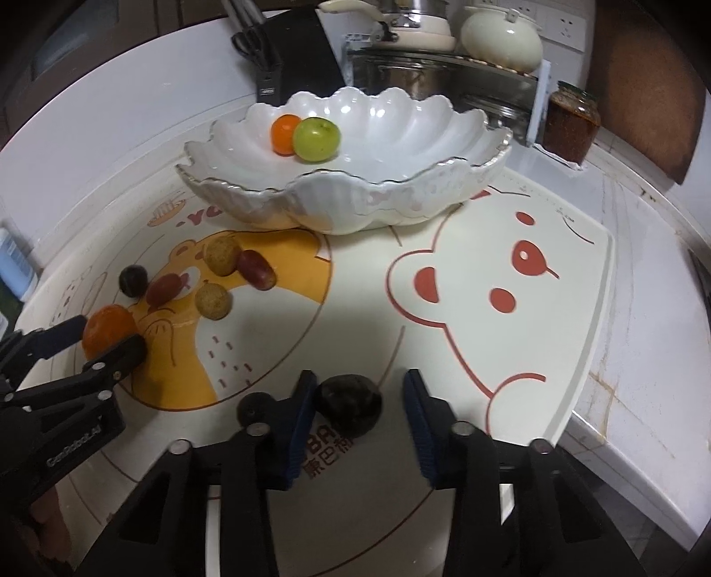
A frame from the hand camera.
- Find the distance between the spot at [485, 416] and the camera.
1) 58 mm 2) 15 mm 3) 116 mm 4) 29 mm
- 3
- Between the spot at [187, 385] and the spot at [485, 416], how far is it?
1) 75 mm 2) 341 mm 3) 727 mm 4) 160 mm
- 4
- ok so the spot at [441, 436] and the spot at [392, 473], which one is further away from the camera in this shot
1) the spot at [392, 473] 2) the spot at [441, 436]
- 1
- I need to know which of the spot at [289, 315] and the spot at [307, 399] is farther from the camera.
1) the spot at [289, 315] 2) the spot at [307, 399]
- 1
- Let me know the depth of the spot at [454, 192].
1) 39 mm 2) 143 mm 3) 74 mm
- 2
